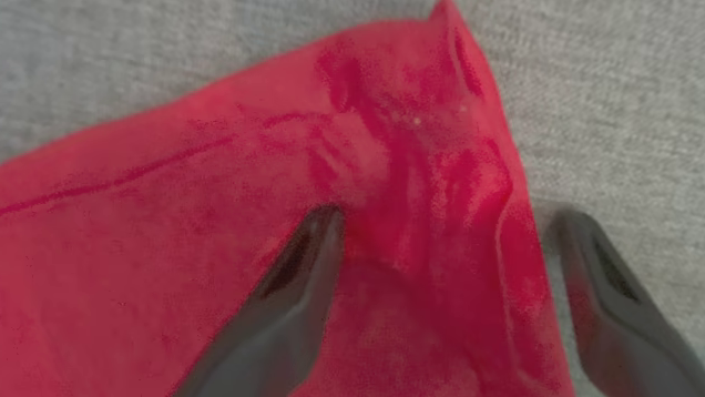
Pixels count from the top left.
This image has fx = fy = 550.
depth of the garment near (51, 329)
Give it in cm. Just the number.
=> 10.3
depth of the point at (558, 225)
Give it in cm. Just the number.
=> 9.1
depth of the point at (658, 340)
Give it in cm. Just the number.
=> 6.8
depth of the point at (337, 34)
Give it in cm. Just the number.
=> 8.5
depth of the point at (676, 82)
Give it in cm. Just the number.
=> 8.4
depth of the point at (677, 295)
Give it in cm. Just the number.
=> 9.3
